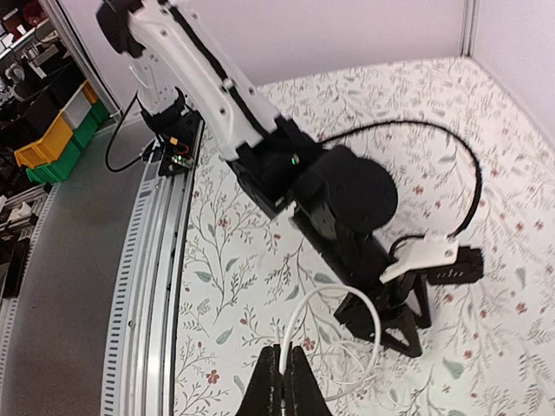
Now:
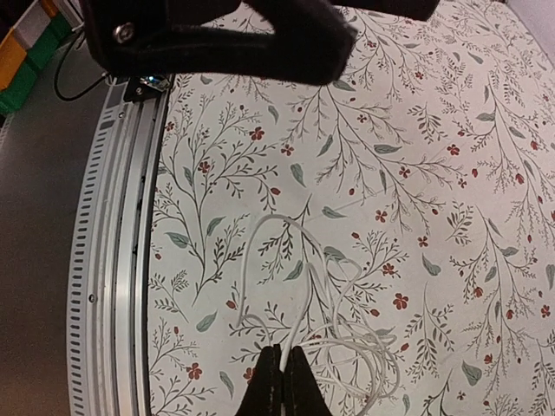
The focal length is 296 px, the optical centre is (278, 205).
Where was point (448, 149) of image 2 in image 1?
[413, 190]
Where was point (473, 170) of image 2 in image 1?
[436, 203]
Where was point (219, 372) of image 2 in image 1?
[233, 376]
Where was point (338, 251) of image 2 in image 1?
[326, 276]
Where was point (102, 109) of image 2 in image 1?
[141, 182]
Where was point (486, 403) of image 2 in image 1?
[473, 395]
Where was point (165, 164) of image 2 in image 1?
[193, 222]
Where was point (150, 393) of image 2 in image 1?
[174, 398]
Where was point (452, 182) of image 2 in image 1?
[417, 215]
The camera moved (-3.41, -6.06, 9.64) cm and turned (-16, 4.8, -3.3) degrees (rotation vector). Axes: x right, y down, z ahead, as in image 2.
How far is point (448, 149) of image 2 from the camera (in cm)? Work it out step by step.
Same point in image 1: (413, 190)
Lens distortion: too large to triangulate
Depth: about 32.2 cm
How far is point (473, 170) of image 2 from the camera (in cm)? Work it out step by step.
Same point in image 1: (436, 203)
Lens distortion: too large to triangulate
Depth: about 30.9 cm
